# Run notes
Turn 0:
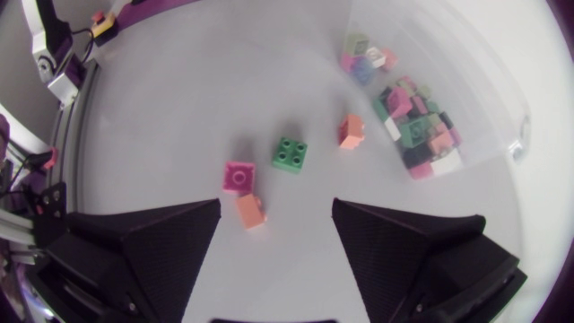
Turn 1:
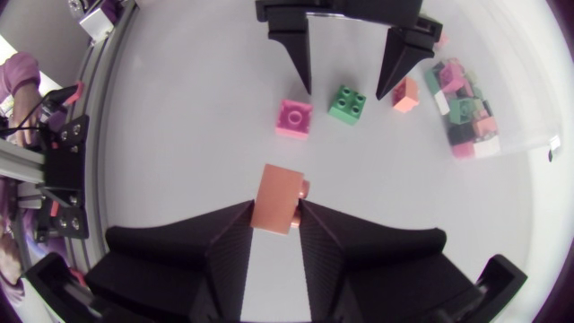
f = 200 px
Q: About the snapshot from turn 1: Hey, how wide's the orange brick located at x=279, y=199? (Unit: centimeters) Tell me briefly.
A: Probably around 2.1 cm.
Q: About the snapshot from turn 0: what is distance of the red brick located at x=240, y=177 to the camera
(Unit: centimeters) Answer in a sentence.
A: The camera is 21.3 cm from the red brick located at x=240, y=177.
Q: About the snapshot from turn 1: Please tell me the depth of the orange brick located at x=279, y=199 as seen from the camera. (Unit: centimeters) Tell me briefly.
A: 9.3 cm, roughly.
